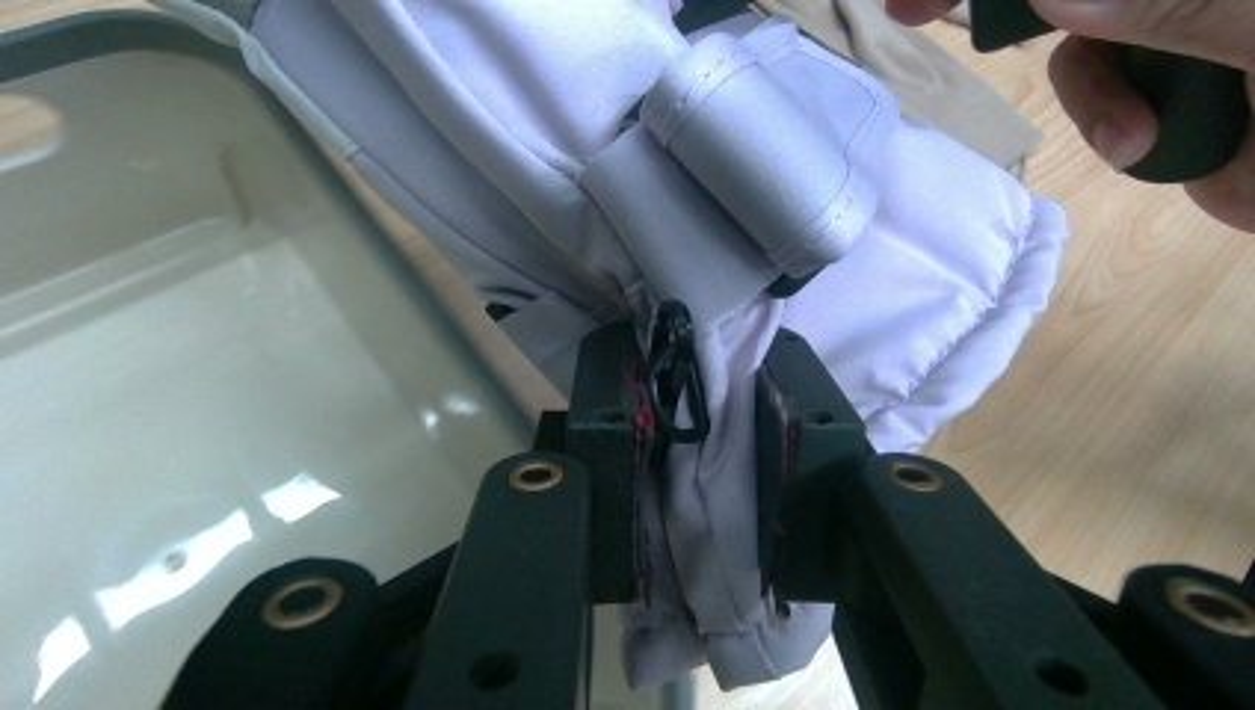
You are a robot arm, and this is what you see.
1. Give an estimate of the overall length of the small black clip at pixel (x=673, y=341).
About 1.9 cm
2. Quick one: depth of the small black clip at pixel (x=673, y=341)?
About 8.6 cm
